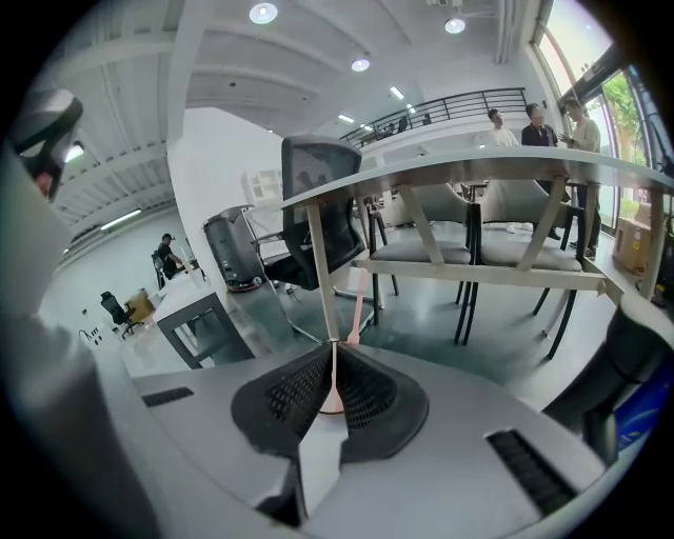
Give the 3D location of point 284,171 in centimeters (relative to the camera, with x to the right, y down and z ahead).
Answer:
(-18.1, -31.9, 47.3)

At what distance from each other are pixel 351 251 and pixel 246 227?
1.595 m

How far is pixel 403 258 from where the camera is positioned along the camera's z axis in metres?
0.606

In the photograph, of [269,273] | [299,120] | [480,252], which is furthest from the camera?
[299,120]

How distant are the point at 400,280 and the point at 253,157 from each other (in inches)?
139.18

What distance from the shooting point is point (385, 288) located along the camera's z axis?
1206 millimetres

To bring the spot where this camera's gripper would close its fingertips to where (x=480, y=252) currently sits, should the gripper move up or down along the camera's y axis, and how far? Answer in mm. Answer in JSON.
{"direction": "up", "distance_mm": 108}

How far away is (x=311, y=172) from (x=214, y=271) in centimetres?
214.2

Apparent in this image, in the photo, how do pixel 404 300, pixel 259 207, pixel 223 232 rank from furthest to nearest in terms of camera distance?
1. pixel 223 232
2. pixel 259 207
3. pixel 404 300

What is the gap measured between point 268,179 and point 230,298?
2.500 metres

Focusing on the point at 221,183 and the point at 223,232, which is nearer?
the point at 223,232

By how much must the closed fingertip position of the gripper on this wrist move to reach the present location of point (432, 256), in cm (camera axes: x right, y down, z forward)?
(32.2, -8.4, 38.1)

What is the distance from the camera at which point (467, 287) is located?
0.551 meters

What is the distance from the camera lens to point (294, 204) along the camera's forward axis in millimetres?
407

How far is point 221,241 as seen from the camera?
1.680 m

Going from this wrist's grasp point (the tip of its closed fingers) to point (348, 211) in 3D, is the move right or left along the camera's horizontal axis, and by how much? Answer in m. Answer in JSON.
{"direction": "right", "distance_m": 0.061}

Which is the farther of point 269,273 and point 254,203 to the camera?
point 254,203

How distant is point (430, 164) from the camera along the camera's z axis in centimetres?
17.7

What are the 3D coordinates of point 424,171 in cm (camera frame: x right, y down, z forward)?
(14.6, -16.0, 22.6)

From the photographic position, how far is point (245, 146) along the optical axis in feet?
8.189

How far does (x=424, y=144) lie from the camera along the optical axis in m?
3.788

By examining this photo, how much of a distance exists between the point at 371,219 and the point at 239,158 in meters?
3.233

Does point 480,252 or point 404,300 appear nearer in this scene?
point 480,252

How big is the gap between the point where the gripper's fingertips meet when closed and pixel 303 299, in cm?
129.5

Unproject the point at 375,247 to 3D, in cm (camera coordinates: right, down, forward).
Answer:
(18.8, -9.0, 79.5)

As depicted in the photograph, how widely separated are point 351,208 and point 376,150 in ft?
17.196

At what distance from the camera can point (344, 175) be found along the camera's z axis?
704 mm
